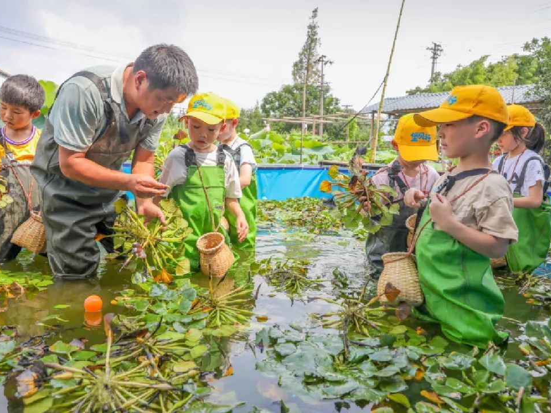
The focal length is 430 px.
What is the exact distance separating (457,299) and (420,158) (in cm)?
112

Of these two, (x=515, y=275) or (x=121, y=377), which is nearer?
(x=121, y=377)

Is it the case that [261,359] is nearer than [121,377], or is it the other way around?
[121,377]

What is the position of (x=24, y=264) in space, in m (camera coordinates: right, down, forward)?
(-2.04, 0.47, 3.47)

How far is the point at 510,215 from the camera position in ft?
6.82

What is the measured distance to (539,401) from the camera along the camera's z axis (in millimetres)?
1617

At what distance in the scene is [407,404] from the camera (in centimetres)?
166

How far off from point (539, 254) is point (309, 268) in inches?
76.0

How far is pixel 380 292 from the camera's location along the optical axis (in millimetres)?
2450

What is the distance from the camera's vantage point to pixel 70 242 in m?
3.01

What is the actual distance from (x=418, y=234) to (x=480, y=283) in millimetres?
421

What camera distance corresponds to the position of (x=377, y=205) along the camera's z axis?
276 centimetres

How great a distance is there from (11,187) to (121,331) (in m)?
1.95

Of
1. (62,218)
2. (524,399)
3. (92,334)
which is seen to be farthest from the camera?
(62,218)

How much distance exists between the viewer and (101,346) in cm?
192

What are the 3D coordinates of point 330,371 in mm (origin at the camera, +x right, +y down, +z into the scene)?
(233, 698, 1832)

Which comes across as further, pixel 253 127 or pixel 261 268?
pixel 253 127

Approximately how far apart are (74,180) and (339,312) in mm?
1980

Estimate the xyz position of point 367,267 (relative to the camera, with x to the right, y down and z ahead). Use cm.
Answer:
(79, 53, 378)

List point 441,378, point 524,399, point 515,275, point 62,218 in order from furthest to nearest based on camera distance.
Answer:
point 515,275
point 62,218
point 441,378
point 524,399

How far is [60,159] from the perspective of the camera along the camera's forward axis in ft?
8.63

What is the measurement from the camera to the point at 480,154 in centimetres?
227

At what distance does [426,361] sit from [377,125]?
6063 mm
